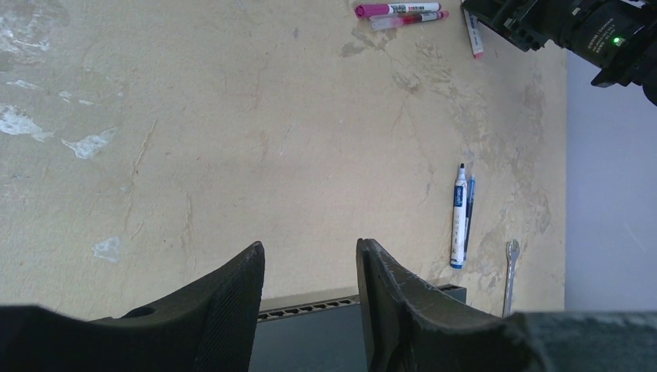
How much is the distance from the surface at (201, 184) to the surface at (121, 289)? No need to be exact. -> About 9 cm
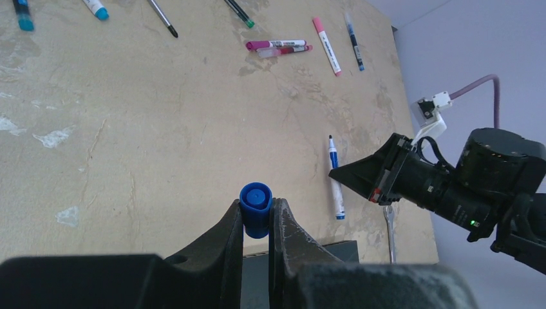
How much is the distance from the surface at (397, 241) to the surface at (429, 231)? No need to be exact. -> About 17 cm
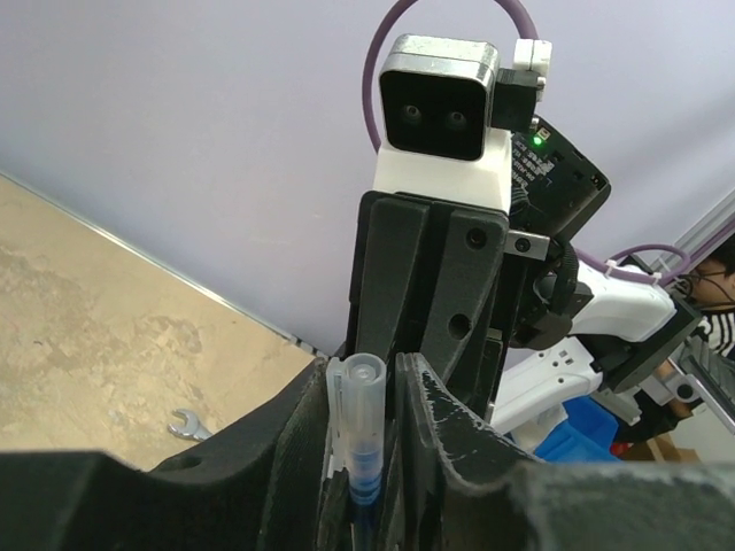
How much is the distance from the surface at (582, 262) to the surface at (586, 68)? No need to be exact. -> About 33 cm
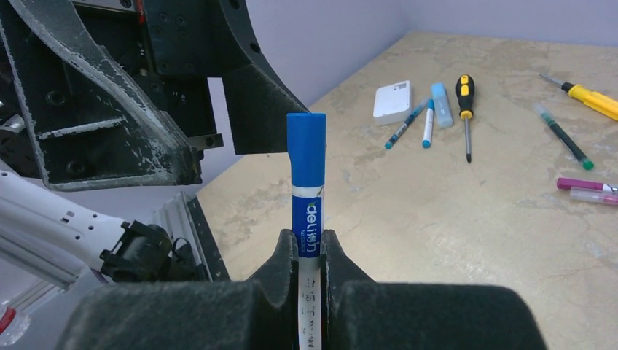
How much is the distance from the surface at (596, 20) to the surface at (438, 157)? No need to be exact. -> About 33 cm
